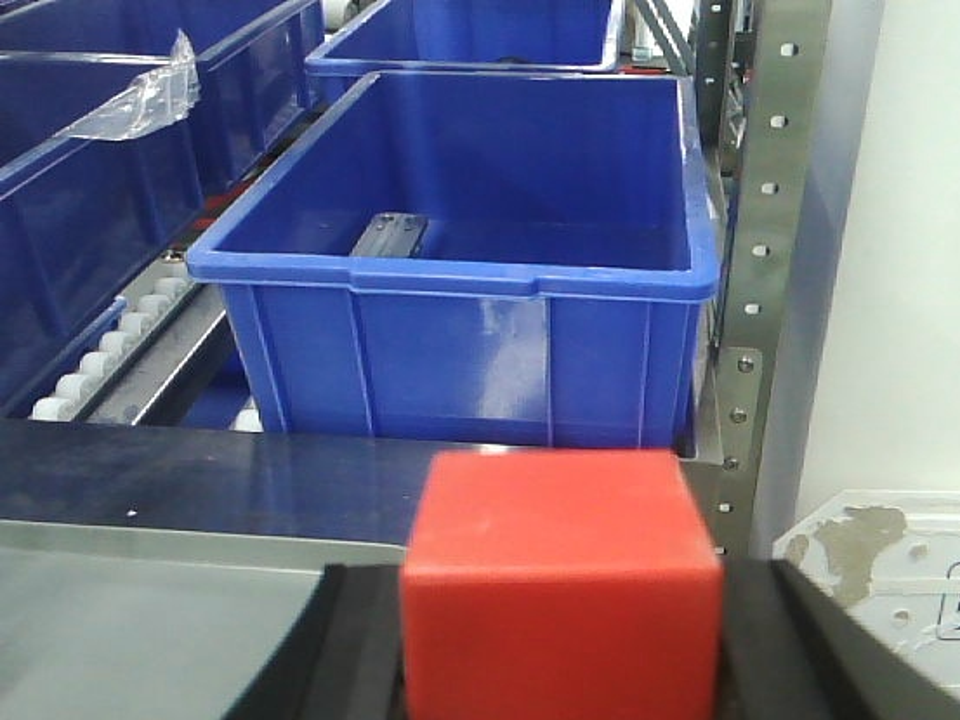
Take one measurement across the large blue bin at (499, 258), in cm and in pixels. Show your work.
Real span ≈ 34.7 cm
Edges: (190, 251), (716, 264)
Span in the image = √((716 - 190)² + (264 - 251)²) = 526 px
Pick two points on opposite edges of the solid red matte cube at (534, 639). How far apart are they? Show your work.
Real span ≈ 3.2 cm
Edges: (405, 639), (717, 639)
Span in the image = 717 - 405 = 312 px
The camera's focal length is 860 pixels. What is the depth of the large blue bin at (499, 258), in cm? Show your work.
Depth = focal length · real span / span in the image = 860 · 34.7 / 526 = 56.7 cm
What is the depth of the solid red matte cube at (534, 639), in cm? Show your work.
Depth = focal length · real span / span in the image = 860 · 3.2 / 312 = 8.8 cm
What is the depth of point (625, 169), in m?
0.967
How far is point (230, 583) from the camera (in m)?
0.480
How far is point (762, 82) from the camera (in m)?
0.634
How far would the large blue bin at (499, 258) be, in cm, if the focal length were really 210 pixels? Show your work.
Depth = focal length · real span / span in the image = 210 · 34.7 / 526 = 13.9 cm
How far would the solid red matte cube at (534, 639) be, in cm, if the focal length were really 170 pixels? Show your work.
Depth = focal length · real span / span in the image = 170 · 3.2 / 312 = 1.7 cm
